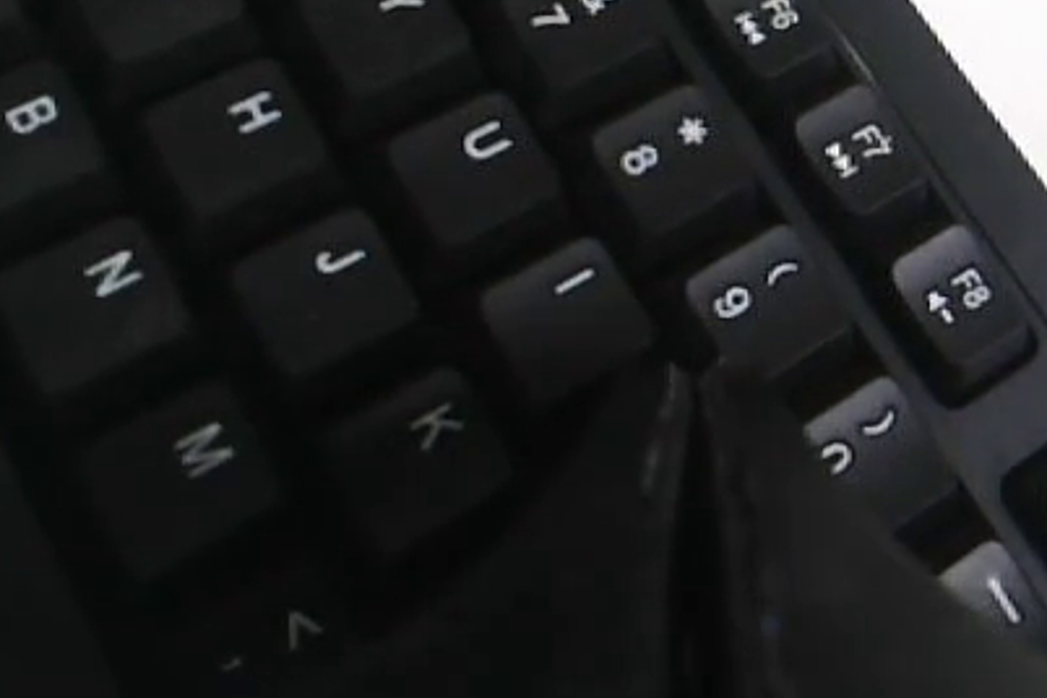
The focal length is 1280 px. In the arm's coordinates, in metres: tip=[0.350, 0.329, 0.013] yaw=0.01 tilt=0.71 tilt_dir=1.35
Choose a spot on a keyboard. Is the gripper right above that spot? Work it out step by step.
Keyboard: at (238, 113)
Spot straight below the gripper: (674, 530)
Gap right in the picture ~ -0.046 m
Gap up in the picture ~ 0.040 m
Picture right, in the arm's axes = (cos(yaw), sin(yaw)) = (cos(0.01), sin(0.01)) = (1.000, 0.010)
Picture up, in the arm's axes = (-sin(yaw), cos(yaw)) = (-0.010, 1.000)
Move = gap right * picture right + gap up * picture up = -0.046 * (1.000, 0.010) + 0.040 * (-0.010, 1.000) = (-0.046, 0.040) m
Target = tip + move = (0.350, 0.329) + (-0.046, 0.040) = (0.304, 0.369) m
Distance to move = sqrt((-0.046)**2 + 0.040**2) = 0.061 m
Lined up (within 0.02 m)? 0.061 >= 0.02, so no
